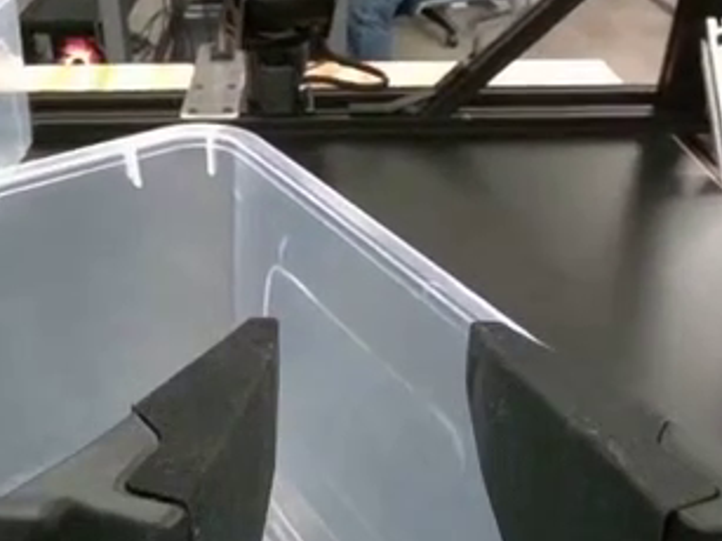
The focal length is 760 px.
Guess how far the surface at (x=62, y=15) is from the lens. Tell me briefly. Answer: The surface at (x=62, y=15) sits 86.9 in from the camera.
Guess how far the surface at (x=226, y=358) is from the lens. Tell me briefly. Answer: The surface at (x=226, y=358) sits 3.5 in from the camera.
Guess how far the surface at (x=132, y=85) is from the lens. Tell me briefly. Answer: The surface at (x=132, y=85) sits 31.2 in from the camera.
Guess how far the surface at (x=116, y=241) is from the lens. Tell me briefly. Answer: The surface at (x=116, y=241) sits 13.9 in from the camera.
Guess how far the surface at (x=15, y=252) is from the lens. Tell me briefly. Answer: The surface at (x=15, y=252) sits 12.8 in from the camera.
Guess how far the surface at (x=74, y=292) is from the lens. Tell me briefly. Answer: The surface at (x=74, y=292) sits 13.7 in from the camera.
